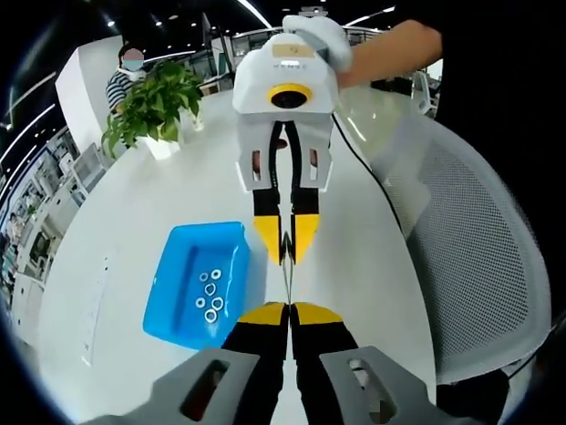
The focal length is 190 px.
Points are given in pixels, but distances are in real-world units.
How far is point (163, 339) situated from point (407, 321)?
29.0cm

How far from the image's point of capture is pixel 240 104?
0.376ft

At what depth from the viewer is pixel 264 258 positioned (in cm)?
27.0

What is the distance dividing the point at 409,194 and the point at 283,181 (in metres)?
0.25

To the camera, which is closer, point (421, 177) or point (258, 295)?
point (258, 295)

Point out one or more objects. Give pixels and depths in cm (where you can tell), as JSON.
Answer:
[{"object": "tweezers", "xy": [286, 284]}, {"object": "grey mesh chair", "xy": [476, 243]}, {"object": "container", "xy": [176, 288], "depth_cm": 23.7}]

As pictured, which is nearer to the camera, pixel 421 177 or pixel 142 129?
pixel 421 177

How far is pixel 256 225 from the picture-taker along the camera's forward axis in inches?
6.23

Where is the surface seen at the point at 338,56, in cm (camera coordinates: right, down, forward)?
(3.6, -10.4, 9.2)

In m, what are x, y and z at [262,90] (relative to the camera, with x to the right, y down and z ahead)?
(-0.013, -0.073, 0.099)

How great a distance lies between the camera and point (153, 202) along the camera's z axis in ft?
1.34

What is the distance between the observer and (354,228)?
0.926ft

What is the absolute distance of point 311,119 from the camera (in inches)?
5.82

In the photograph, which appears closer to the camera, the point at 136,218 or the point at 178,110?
the point at 136,218

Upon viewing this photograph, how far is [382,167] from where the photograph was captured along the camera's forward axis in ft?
1.19

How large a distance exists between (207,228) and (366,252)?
228 millimetres

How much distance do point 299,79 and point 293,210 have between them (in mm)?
100

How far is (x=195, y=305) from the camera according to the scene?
0.23 meters
